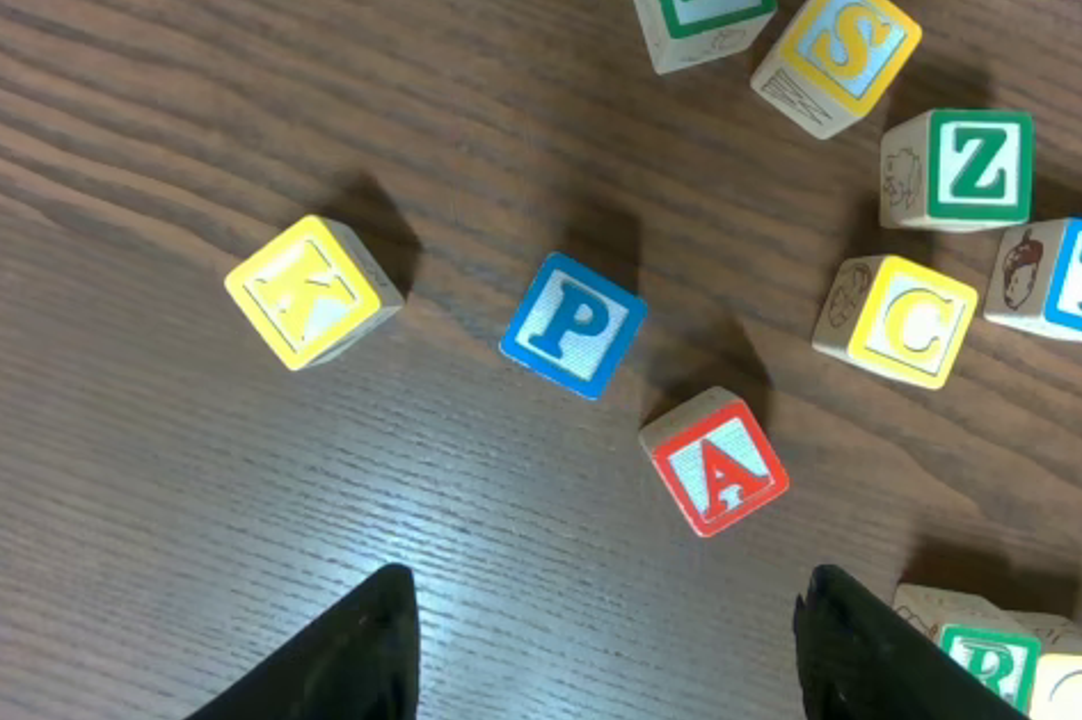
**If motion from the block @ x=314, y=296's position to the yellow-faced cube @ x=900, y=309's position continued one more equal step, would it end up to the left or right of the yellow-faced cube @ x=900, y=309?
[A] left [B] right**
B

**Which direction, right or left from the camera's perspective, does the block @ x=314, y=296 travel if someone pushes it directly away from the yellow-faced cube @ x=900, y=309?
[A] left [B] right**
A

